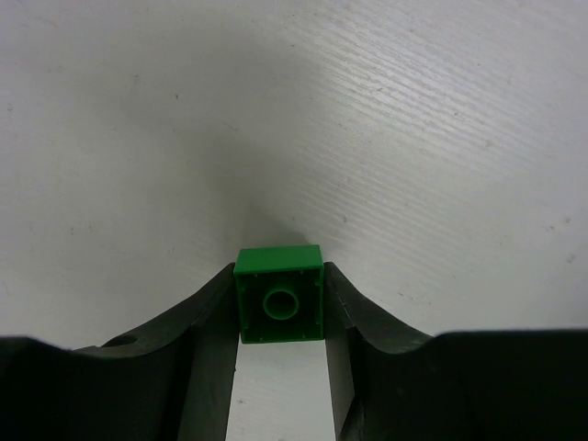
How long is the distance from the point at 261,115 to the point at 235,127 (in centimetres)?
1.1

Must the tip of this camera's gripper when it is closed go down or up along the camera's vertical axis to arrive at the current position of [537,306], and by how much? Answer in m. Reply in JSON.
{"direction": "down", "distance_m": 0.020}

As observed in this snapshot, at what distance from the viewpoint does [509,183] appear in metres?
0.15

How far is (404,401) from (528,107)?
0.438 ft

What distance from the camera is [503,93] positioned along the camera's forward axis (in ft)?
0.44

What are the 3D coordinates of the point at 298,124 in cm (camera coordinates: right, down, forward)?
(0.1, -3.7, 13.7)

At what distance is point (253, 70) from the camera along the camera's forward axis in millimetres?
131

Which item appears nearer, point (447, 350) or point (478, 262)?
point (447, 350)

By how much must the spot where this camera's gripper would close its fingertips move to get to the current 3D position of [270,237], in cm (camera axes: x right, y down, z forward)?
(-0.5, -1.3, 0.5)

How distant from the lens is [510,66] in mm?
131

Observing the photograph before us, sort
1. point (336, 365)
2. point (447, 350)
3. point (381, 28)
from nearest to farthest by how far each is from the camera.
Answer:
point (447, 350), point (336, 365), point (381, 28)

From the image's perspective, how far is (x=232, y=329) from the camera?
0.12 metres

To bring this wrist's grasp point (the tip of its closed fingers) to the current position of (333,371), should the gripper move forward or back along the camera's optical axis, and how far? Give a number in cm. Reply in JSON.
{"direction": "back", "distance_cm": 4.6}

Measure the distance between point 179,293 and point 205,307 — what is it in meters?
0.07

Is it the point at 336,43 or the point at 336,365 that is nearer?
the point at 336,365

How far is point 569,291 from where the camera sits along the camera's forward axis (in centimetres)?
16.5

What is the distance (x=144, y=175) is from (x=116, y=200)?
0.02m

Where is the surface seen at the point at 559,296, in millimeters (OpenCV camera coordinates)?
(122, 34, 165)

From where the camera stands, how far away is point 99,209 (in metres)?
0.15

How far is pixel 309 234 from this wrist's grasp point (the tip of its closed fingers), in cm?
1.8

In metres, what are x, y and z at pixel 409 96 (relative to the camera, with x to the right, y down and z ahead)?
(0.042, -0.047, 0.134)

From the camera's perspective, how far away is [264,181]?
0.14 m

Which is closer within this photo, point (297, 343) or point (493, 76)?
point (493, 76)

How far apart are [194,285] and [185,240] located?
2.2cm

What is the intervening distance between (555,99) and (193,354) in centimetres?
15.2

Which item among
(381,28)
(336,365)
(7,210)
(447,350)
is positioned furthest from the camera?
(7,210)

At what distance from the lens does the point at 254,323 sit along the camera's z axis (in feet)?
0.45
